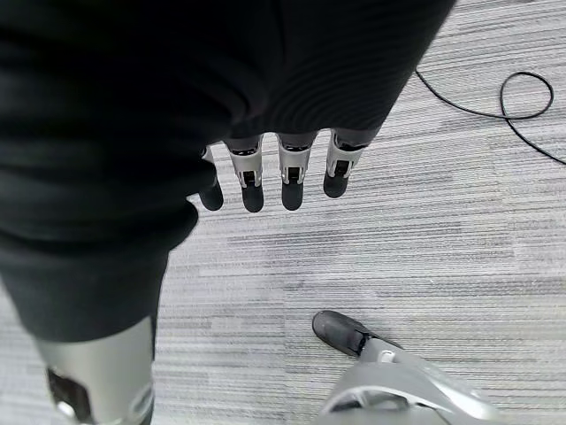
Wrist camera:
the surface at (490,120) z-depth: 23.6 in.
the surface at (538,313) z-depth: 20.4 in.
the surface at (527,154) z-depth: 22.4 in.
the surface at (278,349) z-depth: 23.7 in.
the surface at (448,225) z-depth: 22.7 in.
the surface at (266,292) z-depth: 24.8 in.
